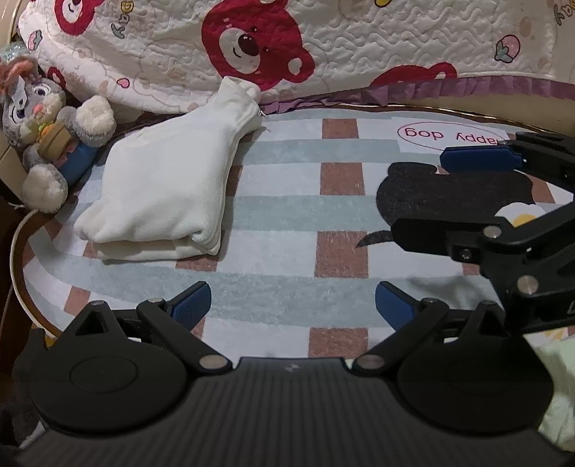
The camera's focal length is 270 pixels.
> What's the camera depth reading for the point at 287,216, in cm?
About 40 cm.
> what is distance of the point at 100,227 to the camera
[cm]
About 34 cm.
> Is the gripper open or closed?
It is open.
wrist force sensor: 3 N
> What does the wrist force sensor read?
The wrist force sensor reads 3 N.
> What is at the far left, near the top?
It is a plush stuffed toy with grey fluffy paws.
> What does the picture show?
A black gripper is over a patterned bed sheet with a folded white cloth, a plush toy and a quilted blanket with bears on it.
> Can you tell me which is farther away, the point at 349,128 or the point at 139,221?
The point at 349,128.
